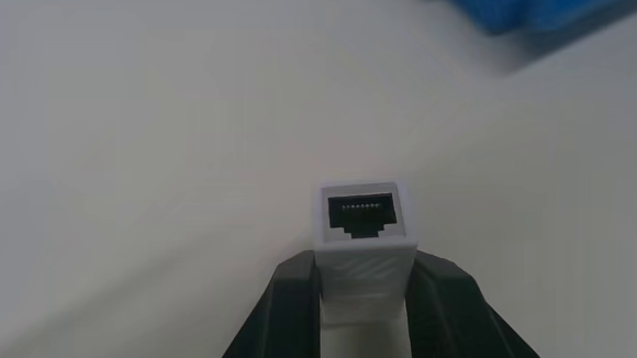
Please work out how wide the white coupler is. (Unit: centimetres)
around 1.9 cm

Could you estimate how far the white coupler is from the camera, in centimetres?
around 8.4 cm

